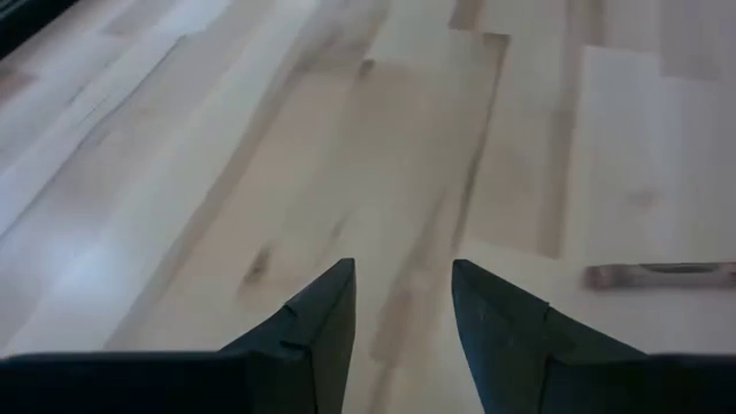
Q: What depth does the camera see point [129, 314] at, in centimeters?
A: about 16.5 cm
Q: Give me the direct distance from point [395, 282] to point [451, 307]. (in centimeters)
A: about 2.6 cm
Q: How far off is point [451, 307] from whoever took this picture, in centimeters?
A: about 15.5 cm
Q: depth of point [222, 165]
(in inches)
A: about 8.2 in
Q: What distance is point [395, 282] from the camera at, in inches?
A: about 6.4 in
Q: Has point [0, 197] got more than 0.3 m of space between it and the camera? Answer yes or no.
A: no
